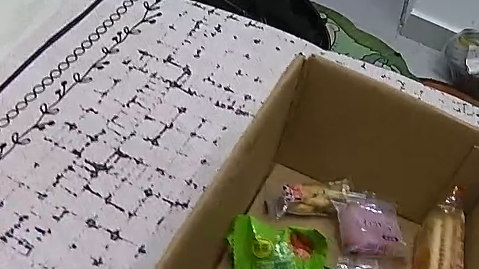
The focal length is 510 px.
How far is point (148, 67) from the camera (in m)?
0.43
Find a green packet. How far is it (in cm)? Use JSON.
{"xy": [261, 246], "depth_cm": 29.0}
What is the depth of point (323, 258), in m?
0.30
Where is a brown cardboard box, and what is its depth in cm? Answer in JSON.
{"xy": [329, 121], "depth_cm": 33.2}
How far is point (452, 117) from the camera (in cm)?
29.7
